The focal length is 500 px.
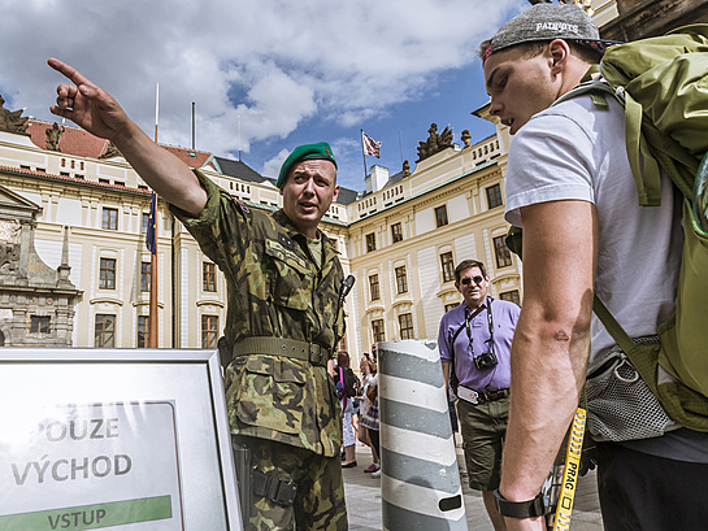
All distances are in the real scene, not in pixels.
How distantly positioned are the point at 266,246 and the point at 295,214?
1.13 ft

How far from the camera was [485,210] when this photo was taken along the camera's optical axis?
2453 centimetres

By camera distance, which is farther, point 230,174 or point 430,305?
point 230,174

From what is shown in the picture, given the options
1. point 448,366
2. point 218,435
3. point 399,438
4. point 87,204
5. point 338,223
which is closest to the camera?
point 218,435

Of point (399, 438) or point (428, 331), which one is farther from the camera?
point (428, 331)

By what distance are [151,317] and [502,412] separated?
17.4 meters

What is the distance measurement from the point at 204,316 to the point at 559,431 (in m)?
25.1

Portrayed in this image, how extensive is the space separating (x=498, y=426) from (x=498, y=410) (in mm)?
108

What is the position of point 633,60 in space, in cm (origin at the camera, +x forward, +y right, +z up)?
(114, 62, 45)

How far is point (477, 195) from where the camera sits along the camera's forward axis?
25.1 m

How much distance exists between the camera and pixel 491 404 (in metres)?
3.67

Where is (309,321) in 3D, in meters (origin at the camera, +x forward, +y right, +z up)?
(2.01, -0.18, -0.22)

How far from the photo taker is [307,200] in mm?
2299

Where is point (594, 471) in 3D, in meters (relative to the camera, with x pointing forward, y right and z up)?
(6.13, 2.88, -2.48)

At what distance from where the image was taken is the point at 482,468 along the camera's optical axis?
3615 mm

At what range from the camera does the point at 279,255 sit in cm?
199

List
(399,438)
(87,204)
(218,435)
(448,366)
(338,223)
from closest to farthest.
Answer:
(218,435) < (399,438) < (448,366) < (87,204) < (338,223)

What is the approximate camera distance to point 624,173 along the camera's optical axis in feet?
3.58

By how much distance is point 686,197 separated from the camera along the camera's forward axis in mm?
970

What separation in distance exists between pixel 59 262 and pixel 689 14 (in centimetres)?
2473

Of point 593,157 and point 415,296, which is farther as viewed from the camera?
point 415,296

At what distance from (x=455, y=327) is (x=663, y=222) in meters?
3.23

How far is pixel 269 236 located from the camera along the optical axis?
2038 millimetres
